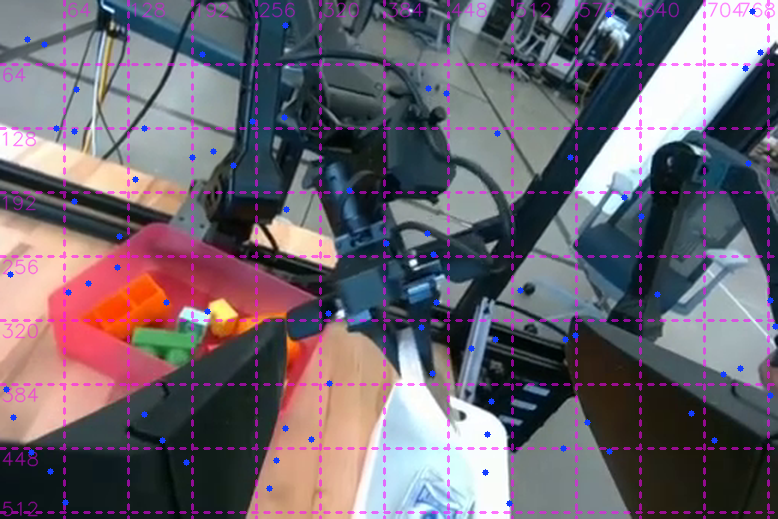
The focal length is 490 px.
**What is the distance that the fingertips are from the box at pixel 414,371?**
34.6 cm

